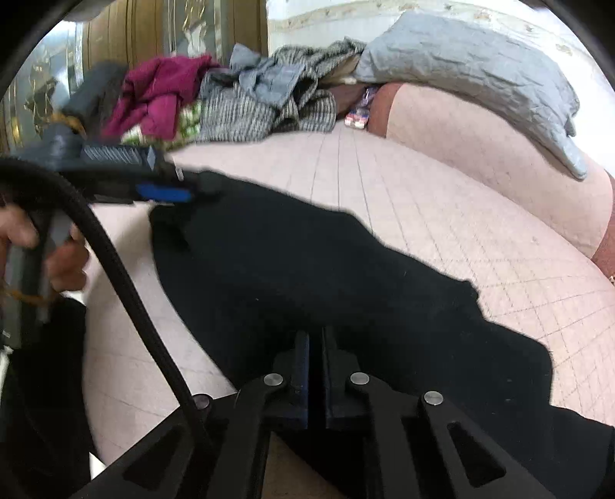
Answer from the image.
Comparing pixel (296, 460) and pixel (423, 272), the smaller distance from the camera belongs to pixel (296, 460).
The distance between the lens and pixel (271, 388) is 2.7 in.
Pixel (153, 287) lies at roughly 6.4 in from the camera.
